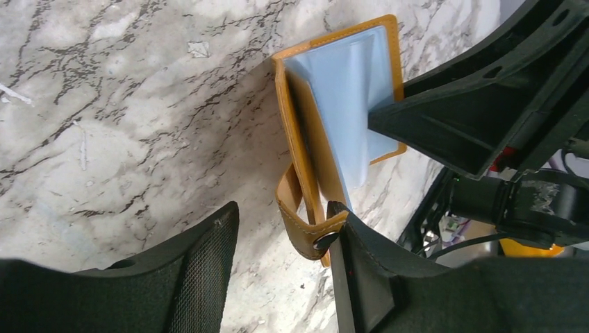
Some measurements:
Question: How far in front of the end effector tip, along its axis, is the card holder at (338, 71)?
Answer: 0.078 m.

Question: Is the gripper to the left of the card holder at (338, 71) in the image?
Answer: Yes.

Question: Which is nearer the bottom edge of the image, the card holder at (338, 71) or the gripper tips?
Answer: The gripper tips.

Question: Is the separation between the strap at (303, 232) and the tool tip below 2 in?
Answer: Yes.

